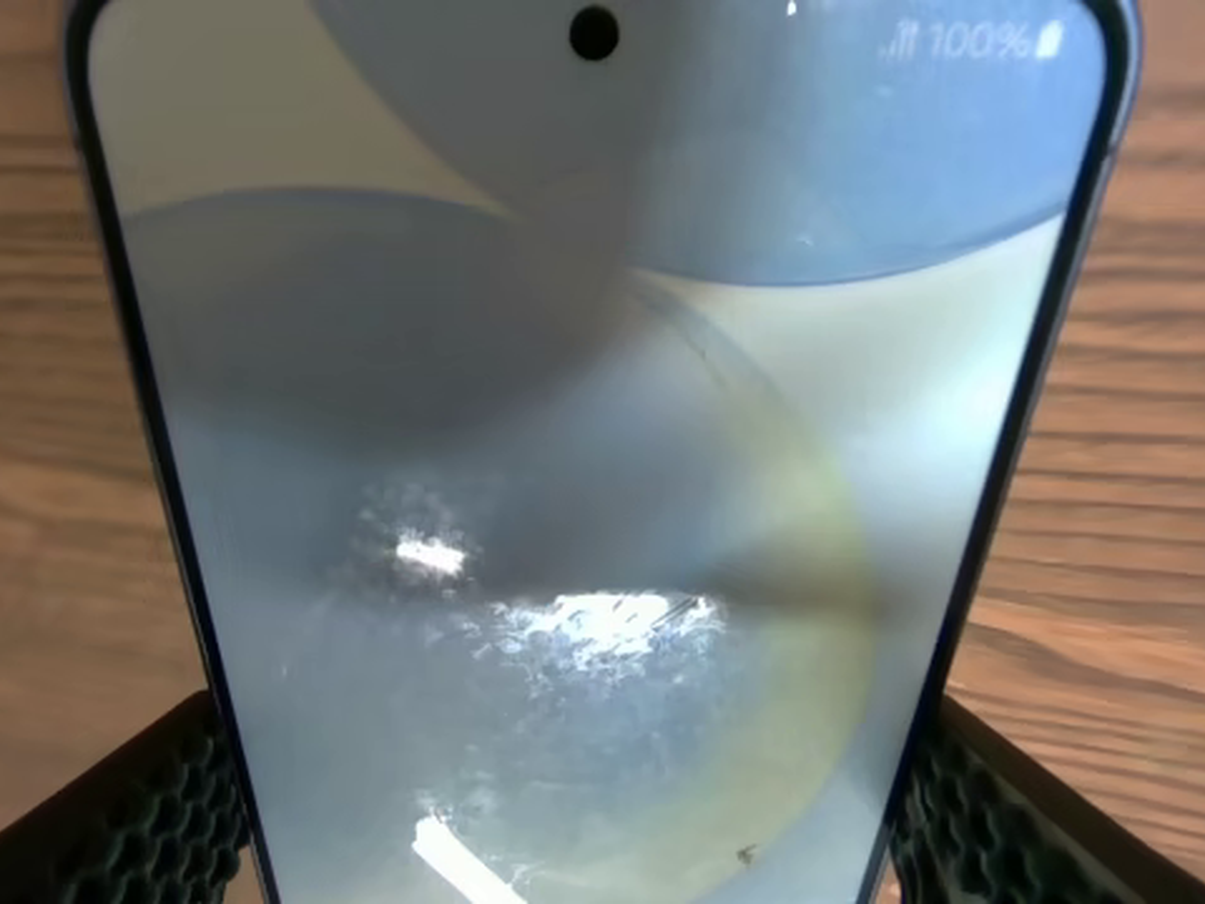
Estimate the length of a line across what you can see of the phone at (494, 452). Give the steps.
Physical span ~ 7.4 cm
Edge pixels: (154, 452), (1015, 452)
Span in the image = 1015 - 154 = 861 px
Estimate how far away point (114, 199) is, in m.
0.062
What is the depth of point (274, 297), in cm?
6.5
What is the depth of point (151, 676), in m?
0.168
